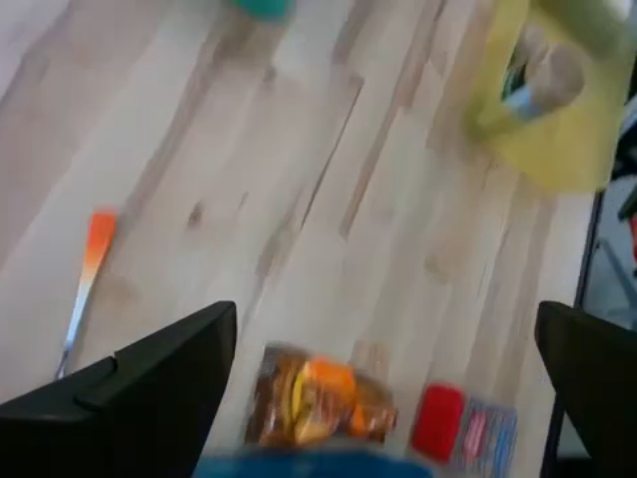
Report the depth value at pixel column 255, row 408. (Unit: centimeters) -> Approximately 34.2 cm.
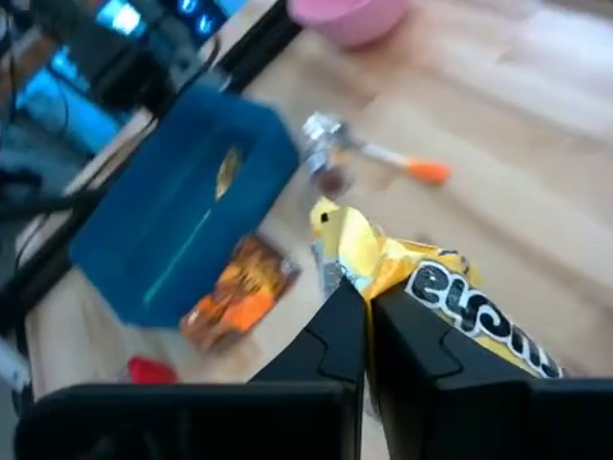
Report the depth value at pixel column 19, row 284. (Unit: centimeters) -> Approximately 63.9 cm.
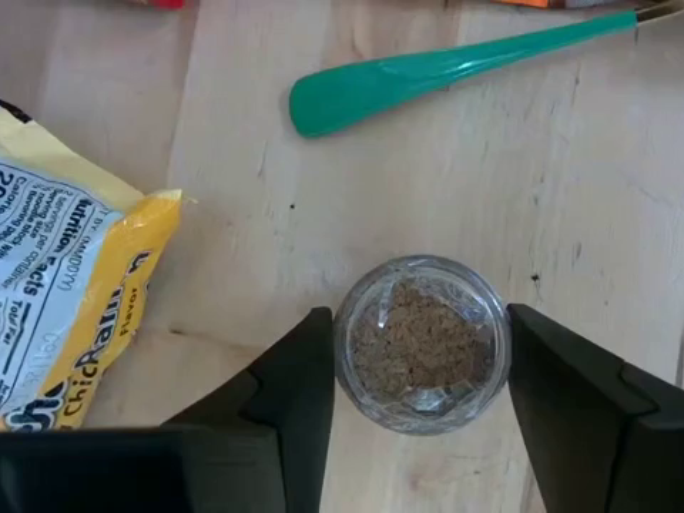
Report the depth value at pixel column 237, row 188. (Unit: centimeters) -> Approximately 15.6 cm.
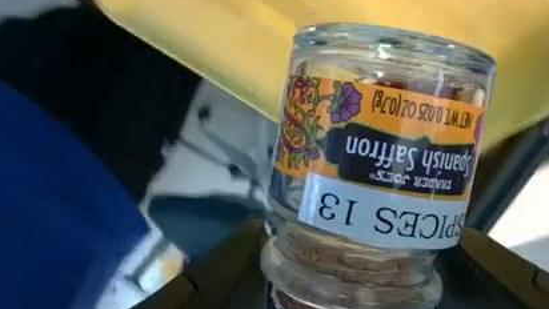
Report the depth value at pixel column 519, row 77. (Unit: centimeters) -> Approximately 26.8 cm.
